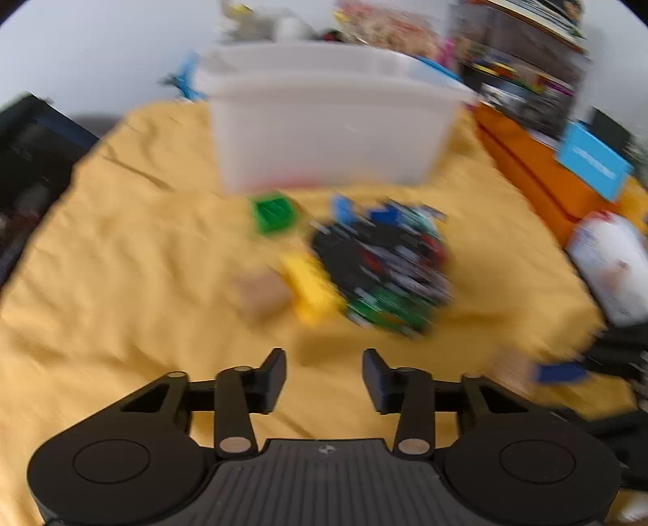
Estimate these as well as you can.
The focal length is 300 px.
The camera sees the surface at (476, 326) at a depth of 22 cm.
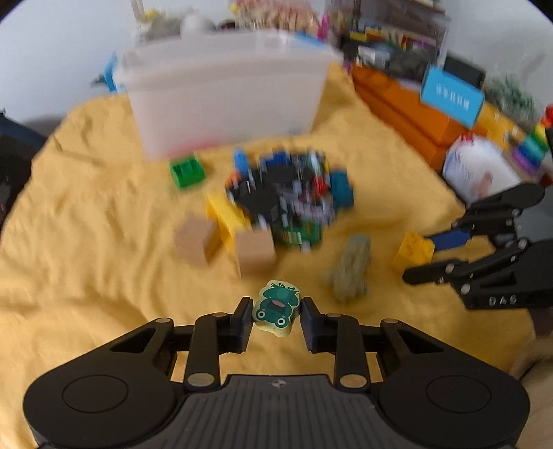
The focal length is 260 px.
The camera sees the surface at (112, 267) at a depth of 20 cm.
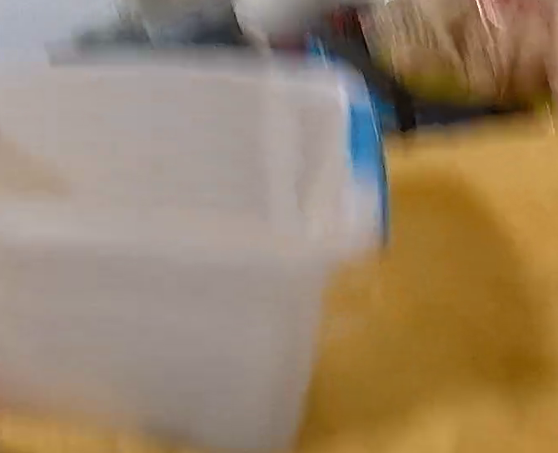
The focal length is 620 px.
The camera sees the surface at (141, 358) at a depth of 23 cm.
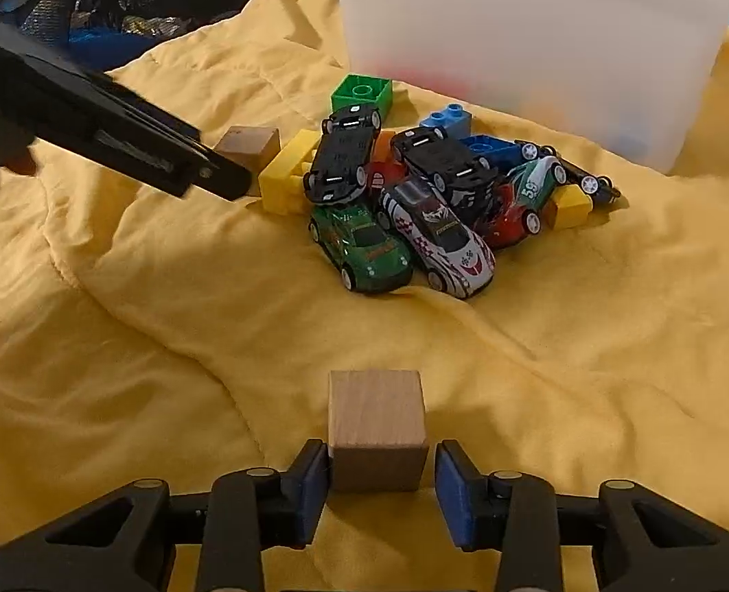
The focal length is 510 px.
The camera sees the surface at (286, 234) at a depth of 25 cm.
